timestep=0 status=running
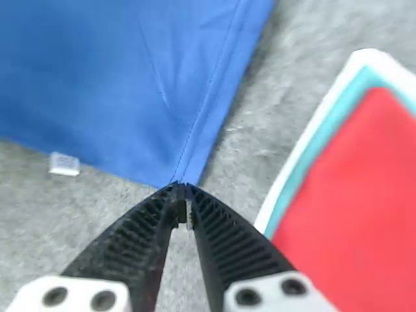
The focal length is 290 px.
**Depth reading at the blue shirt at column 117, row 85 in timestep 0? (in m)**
0.180 metres

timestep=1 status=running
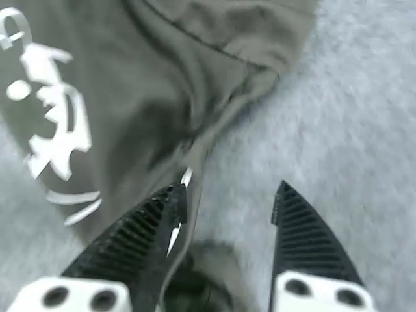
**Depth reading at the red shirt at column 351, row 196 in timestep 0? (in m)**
0.168 metres

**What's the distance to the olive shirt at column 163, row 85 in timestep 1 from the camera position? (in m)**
0.192 metres

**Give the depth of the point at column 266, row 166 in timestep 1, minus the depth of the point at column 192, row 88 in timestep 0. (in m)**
0.034 metres

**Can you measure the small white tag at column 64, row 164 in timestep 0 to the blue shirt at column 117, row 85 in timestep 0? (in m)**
0.063 metres

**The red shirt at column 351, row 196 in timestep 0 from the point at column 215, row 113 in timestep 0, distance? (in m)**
0.093 metres

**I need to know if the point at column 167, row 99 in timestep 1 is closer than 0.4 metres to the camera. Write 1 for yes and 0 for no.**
1

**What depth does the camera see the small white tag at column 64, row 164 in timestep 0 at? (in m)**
0.191 metres

